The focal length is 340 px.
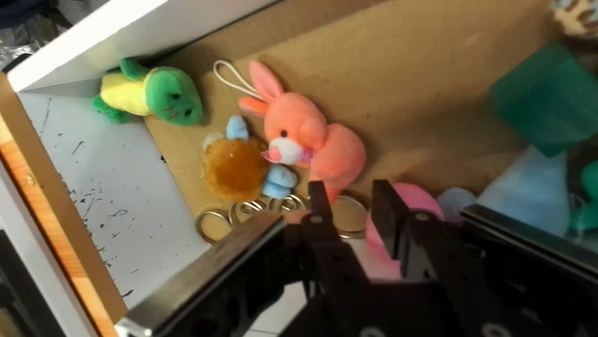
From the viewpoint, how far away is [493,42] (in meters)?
0.145

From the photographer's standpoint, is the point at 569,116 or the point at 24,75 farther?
the point at 24,75

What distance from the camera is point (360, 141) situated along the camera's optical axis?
190mm

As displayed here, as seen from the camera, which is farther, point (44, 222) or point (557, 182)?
point (44, 222)

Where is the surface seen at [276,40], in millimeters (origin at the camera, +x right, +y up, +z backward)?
(-12, 70, -189)

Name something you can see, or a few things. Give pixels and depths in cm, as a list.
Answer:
- brown plush toy [236, 170]: 21.3 cm
- green block [542, 98]: 13.0 cm
- coral-pink bunny [299, 127]: 18.4 cm
- green toy [173, 95]: 21.3 cm
- pink toy [417, 201]: 17.4 cm

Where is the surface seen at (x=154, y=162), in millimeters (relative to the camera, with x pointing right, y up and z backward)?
(-114, 5, -274)

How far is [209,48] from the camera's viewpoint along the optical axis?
0.694ft

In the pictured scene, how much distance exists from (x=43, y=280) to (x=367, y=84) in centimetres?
24.0

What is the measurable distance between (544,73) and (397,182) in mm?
86

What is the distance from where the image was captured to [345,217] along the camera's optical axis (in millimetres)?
225

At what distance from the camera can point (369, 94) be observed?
0.586ft

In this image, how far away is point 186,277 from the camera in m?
0.095

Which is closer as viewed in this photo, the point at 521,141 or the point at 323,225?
the point at 323,225

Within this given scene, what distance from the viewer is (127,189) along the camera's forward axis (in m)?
0.252

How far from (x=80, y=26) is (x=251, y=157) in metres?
0.108

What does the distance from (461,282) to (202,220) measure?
0.240m

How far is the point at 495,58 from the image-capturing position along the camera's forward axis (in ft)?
0.482
